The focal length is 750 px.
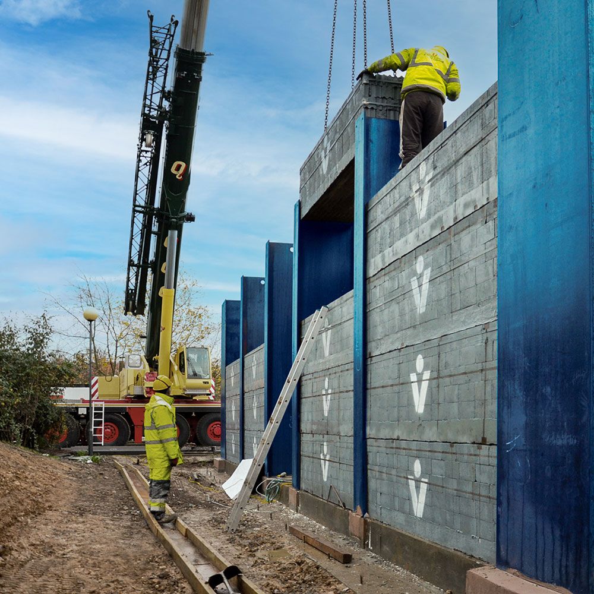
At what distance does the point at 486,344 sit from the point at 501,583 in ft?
5.03

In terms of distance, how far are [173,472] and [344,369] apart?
398 inches

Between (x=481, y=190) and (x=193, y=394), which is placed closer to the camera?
(x=481, y=190)

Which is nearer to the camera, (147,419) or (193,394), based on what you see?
(147,419)

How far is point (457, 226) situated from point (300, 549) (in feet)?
12.2

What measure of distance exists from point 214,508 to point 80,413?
51.0 ft

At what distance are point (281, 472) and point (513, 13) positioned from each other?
30.3 feet

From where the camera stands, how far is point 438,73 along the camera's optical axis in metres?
7.85

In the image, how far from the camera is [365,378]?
756 centimetres

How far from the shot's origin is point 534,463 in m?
3.89

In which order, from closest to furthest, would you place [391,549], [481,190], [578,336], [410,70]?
[578,336] < [481,190] < [391,549] < [410,70]

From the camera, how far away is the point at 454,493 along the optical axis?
17.5 feet

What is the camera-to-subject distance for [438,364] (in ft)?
18.8

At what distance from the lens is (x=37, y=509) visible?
10.2m

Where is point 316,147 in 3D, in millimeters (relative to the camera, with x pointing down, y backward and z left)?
(-2075, -10398, -267)

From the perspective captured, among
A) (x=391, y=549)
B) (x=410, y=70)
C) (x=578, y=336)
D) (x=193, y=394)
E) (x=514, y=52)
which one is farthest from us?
(x=193, y=394)

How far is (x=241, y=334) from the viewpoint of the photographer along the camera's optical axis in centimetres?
1586

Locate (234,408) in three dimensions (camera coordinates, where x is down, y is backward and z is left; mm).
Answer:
(2535, -17109, 1427)

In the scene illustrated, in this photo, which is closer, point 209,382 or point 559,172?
point 559,172

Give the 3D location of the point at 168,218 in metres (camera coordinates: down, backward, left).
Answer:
(-1.87, -17.83, 3.04)

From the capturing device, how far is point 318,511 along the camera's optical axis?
899 centimetres

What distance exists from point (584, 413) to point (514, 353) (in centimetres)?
71

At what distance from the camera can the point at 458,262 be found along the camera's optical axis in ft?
17.7
